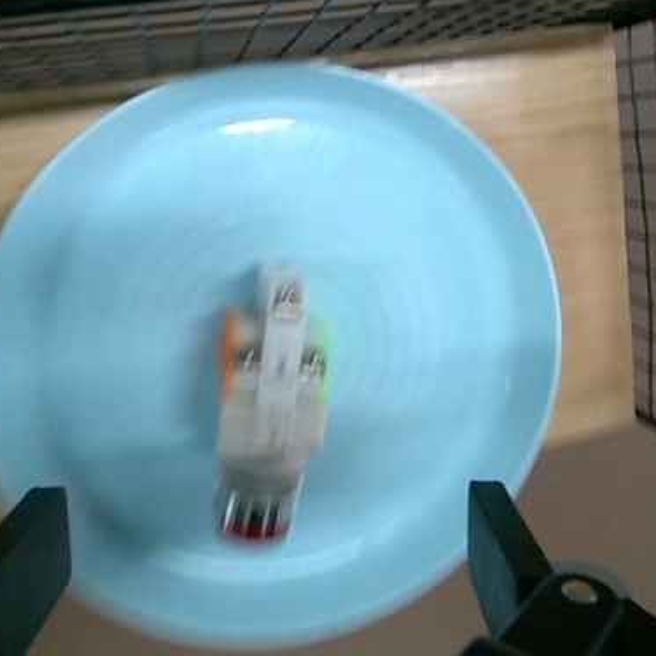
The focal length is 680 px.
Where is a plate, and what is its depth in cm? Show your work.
Location: (319, 167)
Edges: (80, 137), (452, 569)
Span in pixels = √((452 − 80)² + (569 − 137)²) = 570 px
Physical span ≈ 19.2 cm
Depth = focal length × physical span / span in pixels = 680 × 19.2 / 570 = 22.9 cm
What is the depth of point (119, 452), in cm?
23.2
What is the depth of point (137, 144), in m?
0.213
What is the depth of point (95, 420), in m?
0.229
